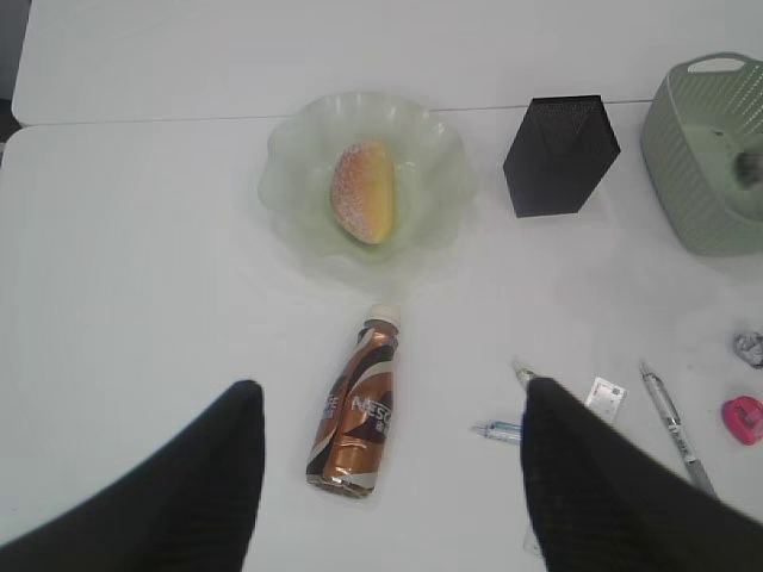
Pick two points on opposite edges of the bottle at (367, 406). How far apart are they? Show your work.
Actual span ≈ 5.5 cm
Endpoints: (328, 395), (391, 414)
Span in the image = √((391 − 328)² + (414 − 395)²) = 66 px
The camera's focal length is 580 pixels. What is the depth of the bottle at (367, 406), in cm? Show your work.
Distance from the camera = focal length × actual span / span in the image = 580 × 5.5 / 66 = 48.3 cm
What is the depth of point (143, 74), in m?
0.699
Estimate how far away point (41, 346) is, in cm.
54.3
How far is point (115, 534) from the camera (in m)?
0.068
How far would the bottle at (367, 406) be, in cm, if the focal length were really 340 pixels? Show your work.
Distance from the camera = focal length × actual span / span in the image = 340 × 5.5 / 66 = 28.3 cm
